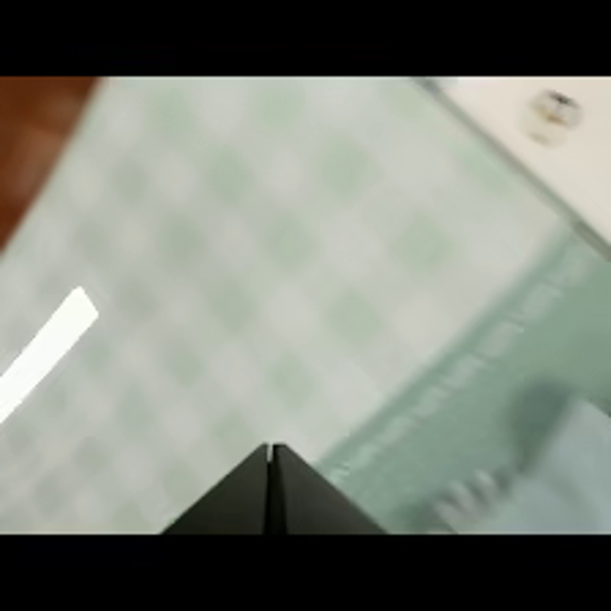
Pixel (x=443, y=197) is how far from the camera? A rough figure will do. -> Its depth is about 47 cm.
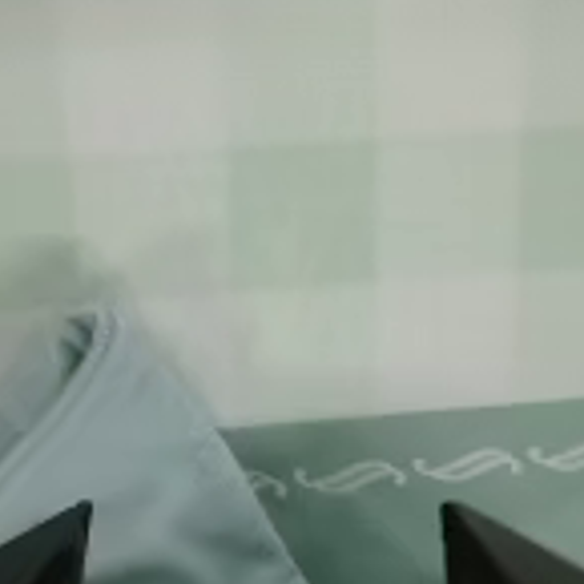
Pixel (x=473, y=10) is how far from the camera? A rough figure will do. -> Its depth is about 25 cm.
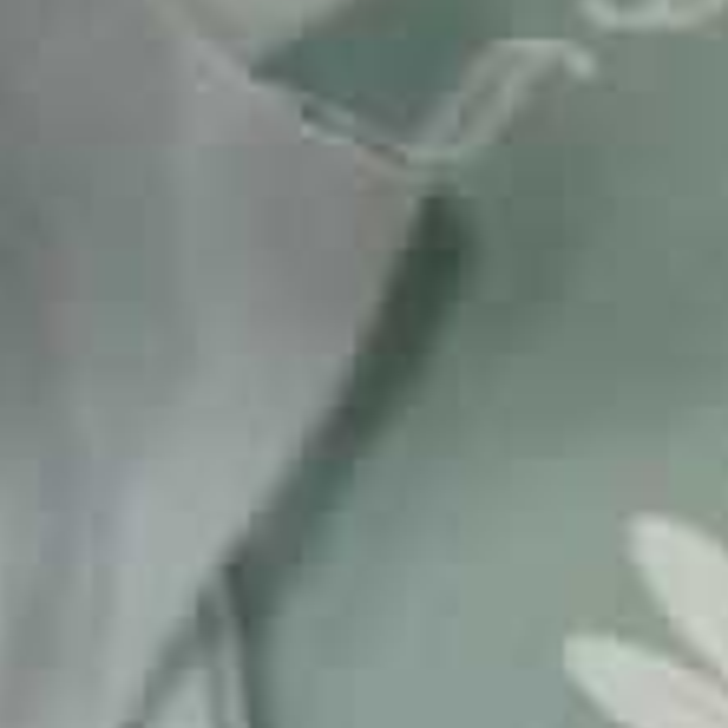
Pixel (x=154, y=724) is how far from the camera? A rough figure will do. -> Its depth is about 27 cm.
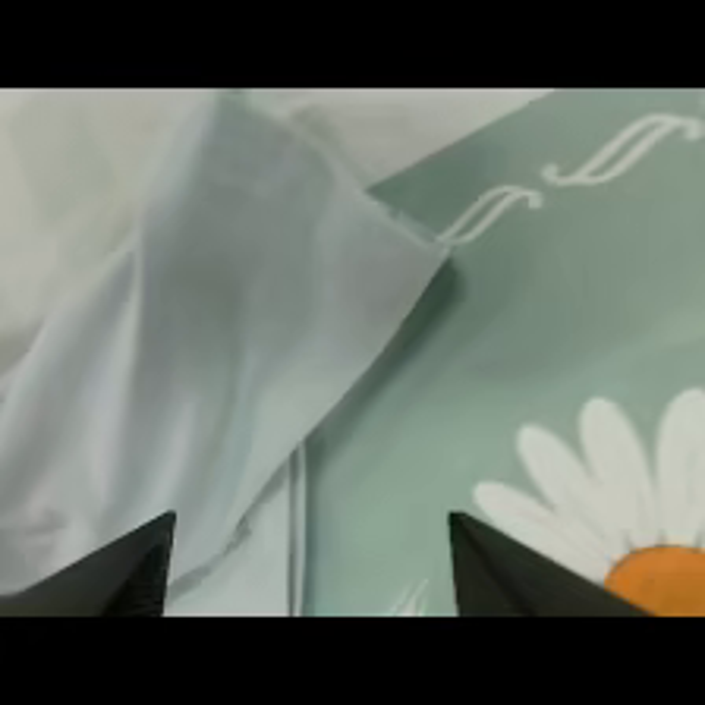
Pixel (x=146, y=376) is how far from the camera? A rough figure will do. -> Its depth is about 27 cm.
